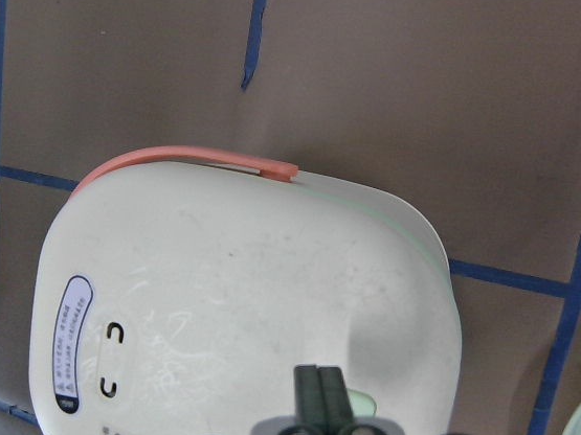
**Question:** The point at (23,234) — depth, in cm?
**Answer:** 44.9

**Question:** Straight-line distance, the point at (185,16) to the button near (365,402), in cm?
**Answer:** 31.6

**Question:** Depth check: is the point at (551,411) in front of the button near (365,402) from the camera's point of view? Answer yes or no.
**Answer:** no

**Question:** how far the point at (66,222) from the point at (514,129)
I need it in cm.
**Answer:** 26.7

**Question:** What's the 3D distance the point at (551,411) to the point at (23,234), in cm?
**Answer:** 45.6

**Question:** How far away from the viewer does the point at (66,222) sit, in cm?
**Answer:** 20.4

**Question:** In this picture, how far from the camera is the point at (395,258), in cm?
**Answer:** 17.0

